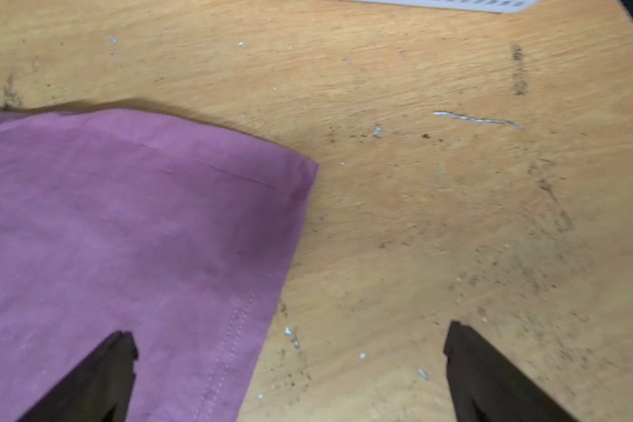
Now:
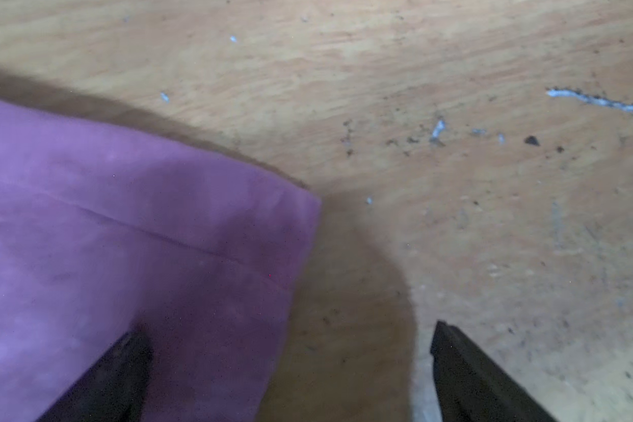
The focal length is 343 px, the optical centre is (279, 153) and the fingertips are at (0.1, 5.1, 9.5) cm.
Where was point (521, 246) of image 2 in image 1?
[420, 187]
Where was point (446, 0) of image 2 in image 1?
[381, 68]
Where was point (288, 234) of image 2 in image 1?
[304, 179]
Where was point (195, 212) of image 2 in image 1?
[261, 168]
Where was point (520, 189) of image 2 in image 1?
[419, 159]
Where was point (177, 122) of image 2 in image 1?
[248, 127]
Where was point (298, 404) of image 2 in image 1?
[309, 256]
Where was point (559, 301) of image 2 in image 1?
[441, 213]
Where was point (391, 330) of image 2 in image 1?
[353, 224]
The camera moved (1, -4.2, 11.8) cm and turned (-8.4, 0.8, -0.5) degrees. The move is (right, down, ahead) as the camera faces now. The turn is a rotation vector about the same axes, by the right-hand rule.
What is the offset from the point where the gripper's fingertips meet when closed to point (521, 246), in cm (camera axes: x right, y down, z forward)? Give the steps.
Match in image 1: (420, 187)
Lens distortion: small
With the camera's turn undone = (420, 187) rotated by (8.4, -0.8, 0.5) degrees = (414, 138)
Parallax in y = 138 − 246 = -108 px
Pixels from centre = 138 − 153 = -15 px
Depth = (focal length × move down − pixels from centre × move ahead) ÷ parallax = (343 × (-4.2) − (-15) × 11.8) ÷ (-108) = (-1440.6 − (-177)) ÷ (-108) = -1263.6 ÷ (-108) = 11.7 cm
Right of the camera ≈ 8.3 cm
Down from the camera ≈ 3.0 cm
From the fingertips = (right, down, depth) − fingertips = (8.3, 3.0, 11.7) − (0.1, 5.1, 9.5) = (8.2, -2.1, 2.2) cm
Between the fingers? no
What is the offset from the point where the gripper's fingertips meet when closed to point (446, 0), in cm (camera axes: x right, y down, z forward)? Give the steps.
Match in image 1: (381, 68)
Lens distortion: small
With the camera's turn undone = (381, 68) rotated by (8.4, -0.8, 0.5) degrees = (382, 14)
Parallax in x = 382 − 446 = -64 px
Pixels from centre = 382 − 279 = 103 px
Depth = (focal length × move right − pixels from centre × move ahead) ÷ parallax = (343 × 1 − 103 × 11.8) ÷ (-64) = (343 − 1215.4) ÷ (-64) = -872.4 ÷ (-64) = 13.6 cm
Right of the camera ≈ 6.7 cm
Down from the camera ≈ -5.7 cm
From the fingertips = (right, down, depth) − fingertips = (6.7, -5.7, 13.6) − (0.1, 5.1, 9.5) = (6.6, -10.8, 4.1) cm
Between the fingers? no
